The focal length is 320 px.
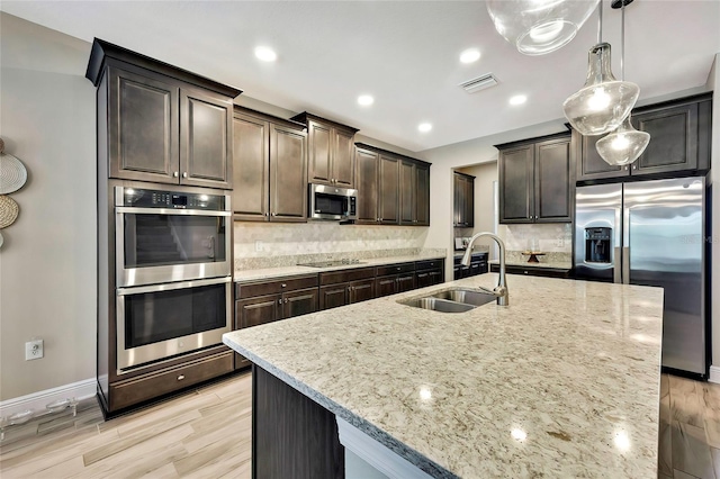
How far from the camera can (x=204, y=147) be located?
2.60 metres

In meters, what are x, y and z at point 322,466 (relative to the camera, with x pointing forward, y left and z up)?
(0.98, 0.12, -0.70)

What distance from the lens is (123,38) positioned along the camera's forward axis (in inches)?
92.0

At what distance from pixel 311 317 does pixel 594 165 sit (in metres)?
3.58

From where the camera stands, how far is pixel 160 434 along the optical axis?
79.3 inches

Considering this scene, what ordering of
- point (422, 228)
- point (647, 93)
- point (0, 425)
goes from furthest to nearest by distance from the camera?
point (422, 228) → point (647, 93) → point (0, 425)

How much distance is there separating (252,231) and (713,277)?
14.2 feet

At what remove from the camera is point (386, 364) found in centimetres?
93

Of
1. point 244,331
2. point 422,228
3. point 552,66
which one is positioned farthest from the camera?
point 422,228

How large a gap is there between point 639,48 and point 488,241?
433 centimetres

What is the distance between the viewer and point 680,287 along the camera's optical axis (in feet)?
9.50

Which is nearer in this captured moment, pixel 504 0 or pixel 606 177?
pixel 504 0

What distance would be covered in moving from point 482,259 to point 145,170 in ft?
17.8

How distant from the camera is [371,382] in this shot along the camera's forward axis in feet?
2.69

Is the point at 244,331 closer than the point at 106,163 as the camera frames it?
Yes

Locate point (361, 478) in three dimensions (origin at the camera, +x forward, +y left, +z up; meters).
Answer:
(0.81, 0.00, -0.61)

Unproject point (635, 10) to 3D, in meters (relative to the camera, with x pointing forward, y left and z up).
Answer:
(2.01, -1.74, 1.45)

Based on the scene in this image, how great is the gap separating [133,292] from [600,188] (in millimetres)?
4361

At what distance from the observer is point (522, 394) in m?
0.76

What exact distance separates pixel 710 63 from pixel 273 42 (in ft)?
12.0

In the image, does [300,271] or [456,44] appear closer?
[456,44]

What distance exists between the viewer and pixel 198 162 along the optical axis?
101 inches

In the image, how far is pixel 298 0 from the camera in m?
1.95
